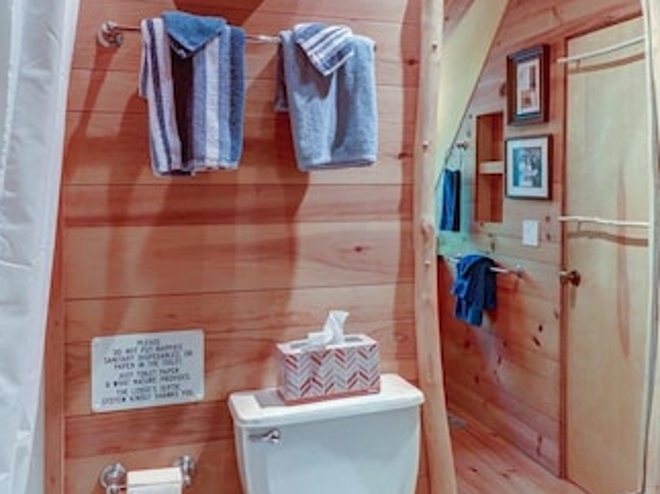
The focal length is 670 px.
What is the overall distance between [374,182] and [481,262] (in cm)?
35

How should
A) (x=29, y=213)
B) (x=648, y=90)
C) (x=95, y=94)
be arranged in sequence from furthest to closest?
(x=648, y=90)
(x=95, y=94)
(x=29, y=213)

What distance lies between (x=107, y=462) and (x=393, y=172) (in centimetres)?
96

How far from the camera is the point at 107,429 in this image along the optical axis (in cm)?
160

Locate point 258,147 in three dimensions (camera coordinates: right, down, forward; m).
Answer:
(-0.17, -0.24, 1.64)

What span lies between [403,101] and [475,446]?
92 centimetres

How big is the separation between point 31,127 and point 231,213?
621mm

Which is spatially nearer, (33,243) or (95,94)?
(33,243)

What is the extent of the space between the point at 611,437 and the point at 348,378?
0.86 m

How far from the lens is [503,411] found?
178 cm

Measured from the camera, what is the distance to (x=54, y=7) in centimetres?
107

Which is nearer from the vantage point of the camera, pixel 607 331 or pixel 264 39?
pixel 264 39

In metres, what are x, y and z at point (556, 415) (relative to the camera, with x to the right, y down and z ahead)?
(0.62, 0.46, 1.82)

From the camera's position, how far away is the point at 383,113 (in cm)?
170

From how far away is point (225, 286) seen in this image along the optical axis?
5.39 ft

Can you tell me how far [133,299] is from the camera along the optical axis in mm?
1594

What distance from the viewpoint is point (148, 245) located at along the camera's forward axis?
1.59 meters

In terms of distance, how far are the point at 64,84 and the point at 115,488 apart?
896 mm

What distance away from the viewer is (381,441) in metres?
1.56

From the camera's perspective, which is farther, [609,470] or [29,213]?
[609,470]

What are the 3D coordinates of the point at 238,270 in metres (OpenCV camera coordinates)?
(-0.22, 0.05, 1.65)

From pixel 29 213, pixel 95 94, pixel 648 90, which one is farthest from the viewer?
pixel 648 90

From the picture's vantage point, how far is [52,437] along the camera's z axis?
1.56 meters
